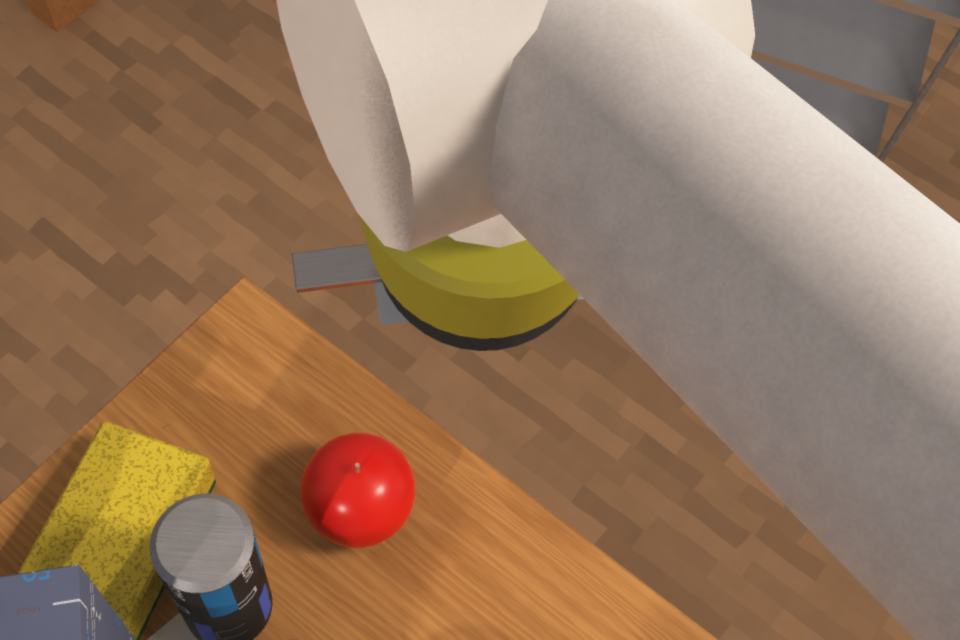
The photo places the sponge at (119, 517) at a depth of 708mm.
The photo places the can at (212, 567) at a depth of 600mm.
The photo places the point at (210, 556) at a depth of 603mm.
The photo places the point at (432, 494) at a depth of 770mm.
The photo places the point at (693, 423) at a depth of 1686mm.
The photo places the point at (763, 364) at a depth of 160mm.
